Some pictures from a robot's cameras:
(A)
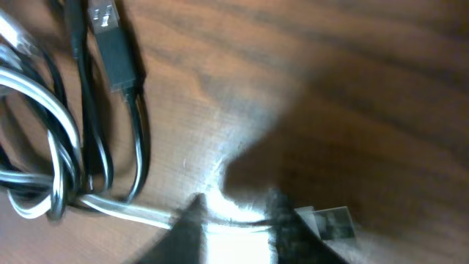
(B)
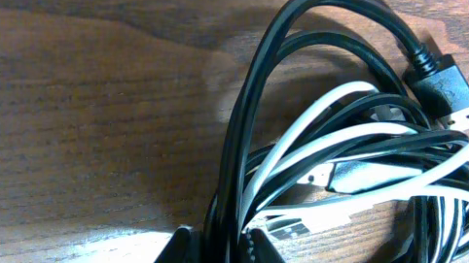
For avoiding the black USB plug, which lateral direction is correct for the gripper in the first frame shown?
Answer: right
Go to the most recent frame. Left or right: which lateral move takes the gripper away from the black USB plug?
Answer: left
